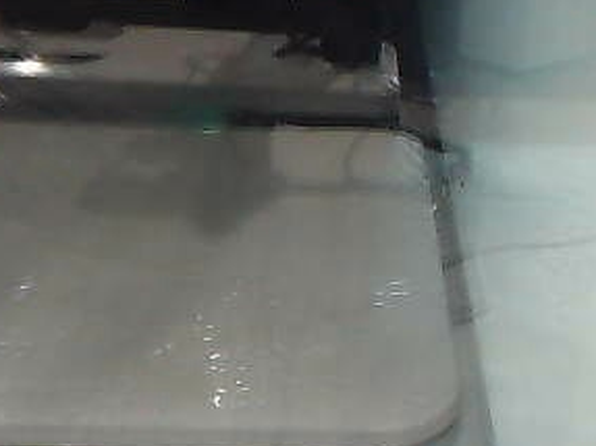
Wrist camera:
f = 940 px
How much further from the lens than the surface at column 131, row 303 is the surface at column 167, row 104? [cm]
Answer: 31.0 cm
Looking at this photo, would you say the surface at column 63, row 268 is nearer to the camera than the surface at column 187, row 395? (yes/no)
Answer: No
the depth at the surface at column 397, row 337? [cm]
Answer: 53.7 cm
